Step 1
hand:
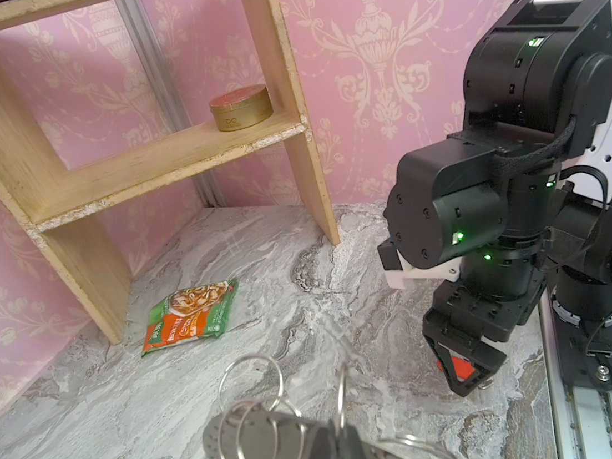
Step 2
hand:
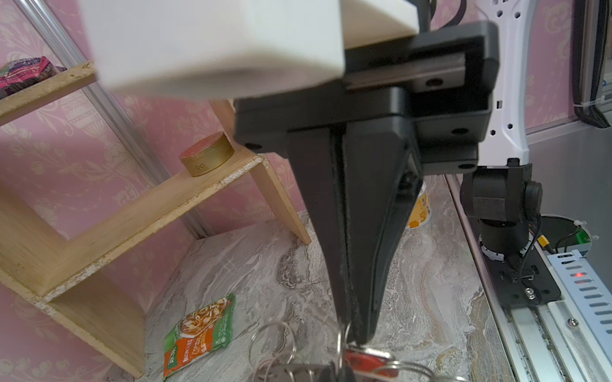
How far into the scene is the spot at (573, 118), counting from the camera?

575 millimeters.

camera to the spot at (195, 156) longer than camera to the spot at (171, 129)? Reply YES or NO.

NO.

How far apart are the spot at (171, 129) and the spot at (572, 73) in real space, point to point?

909 millimeters.

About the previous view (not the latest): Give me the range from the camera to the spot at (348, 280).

586 millimeters.

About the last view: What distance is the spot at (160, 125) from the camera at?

805 millimeters.

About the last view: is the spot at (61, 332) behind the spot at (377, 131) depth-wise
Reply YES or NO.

YES.

